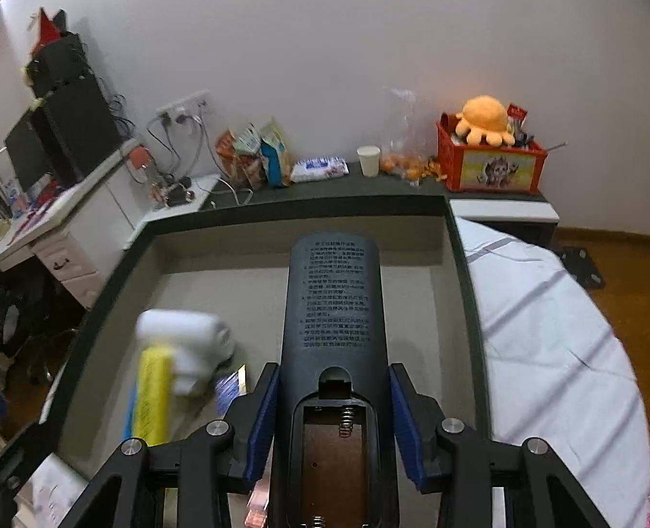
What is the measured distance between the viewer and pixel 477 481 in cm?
4.8

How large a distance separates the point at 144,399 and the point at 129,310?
12.2 centimetres

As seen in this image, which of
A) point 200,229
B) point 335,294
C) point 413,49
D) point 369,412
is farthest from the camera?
point 413,49

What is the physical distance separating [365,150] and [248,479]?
99.5cm

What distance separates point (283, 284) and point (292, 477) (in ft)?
0.586

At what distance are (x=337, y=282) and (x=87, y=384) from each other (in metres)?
0.221

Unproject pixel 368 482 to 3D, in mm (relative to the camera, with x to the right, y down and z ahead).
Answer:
(13, 67, 73)

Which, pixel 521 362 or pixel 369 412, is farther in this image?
pixel 521 362

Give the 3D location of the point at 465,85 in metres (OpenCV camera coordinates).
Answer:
(0.461, -0.616, 0.791)

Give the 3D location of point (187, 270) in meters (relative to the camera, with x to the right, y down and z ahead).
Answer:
(-0.139, 0.004, 0.280)

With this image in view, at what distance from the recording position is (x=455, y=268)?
7.28 inches

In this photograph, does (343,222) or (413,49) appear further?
(413,49)

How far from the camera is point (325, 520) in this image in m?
0.065

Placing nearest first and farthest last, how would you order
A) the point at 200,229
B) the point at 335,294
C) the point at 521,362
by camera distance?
the point at 335,294 < the point at 521,362 < the point at 200,229

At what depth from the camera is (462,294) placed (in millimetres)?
166

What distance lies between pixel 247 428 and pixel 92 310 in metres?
0.210

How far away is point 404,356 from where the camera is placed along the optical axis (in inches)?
7.14

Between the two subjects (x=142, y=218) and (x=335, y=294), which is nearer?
(x=335, y=294)

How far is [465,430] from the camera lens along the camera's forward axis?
6.7cm

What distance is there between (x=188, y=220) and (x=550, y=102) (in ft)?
3.960

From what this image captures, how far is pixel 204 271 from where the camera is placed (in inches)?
10.79

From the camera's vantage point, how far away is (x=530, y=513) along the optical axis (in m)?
0.037

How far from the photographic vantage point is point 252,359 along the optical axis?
0.198 m
